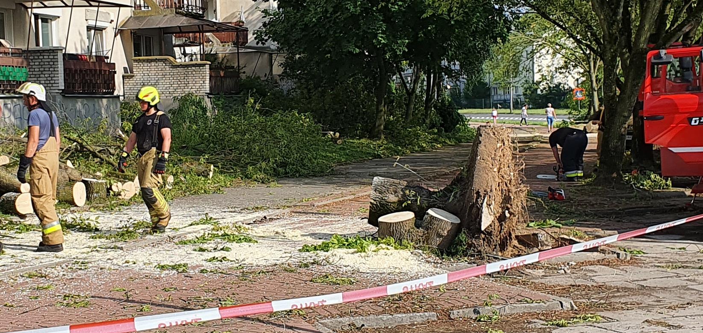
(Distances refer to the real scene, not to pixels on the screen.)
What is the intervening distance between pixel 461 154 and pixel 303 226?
1799 centimetres

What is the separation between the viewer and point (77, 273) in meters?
10.3

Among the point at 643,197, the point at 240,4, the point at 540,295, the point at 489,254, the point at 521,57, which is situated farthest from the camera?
the point at 521,57

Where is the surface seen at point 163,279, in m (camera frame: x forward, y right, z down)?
(10.00, -1.71, 1.03)

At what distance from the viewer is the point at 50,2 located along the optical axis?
93.4ft

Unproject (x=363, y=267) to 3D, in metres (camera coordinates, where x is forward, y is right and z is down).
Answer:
(10.74, 0.10, 0.96)

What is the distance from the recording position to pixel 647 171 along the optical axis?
826 inches

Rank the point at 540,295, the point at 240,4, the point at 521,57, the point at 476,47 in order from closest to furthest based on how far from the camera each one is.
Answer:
the point at 540,295
the point at 476,47
the point at 240,4
the point at 521,57

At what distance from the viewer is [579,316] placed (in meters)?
8.45

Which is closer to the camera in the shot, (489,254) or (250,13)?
(489,254)

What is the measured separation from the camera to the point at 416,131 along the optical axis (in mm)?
35396

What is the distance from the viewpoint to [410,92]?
123 ft

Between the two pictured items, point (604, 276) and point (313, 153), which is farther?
point (313, 153)

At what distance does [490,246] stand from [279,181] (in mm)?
11321

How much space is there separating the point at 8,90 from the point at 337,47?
10979mm

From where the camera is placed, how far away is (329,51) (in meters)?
31.7

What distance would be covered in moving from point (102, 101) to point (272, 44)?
867 inches

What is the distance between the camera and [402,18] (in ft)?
102

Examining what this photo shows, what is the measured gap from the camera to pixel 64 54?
25.7 meters

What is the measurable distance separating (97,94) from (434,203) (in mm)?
15169

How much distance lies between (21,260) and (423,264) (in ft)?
13.5

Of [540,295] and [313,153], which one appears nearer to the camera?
[540,295]

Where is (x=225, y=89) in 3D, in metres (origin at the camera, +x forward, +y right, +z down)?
(34.19, -3.91, -2.39)
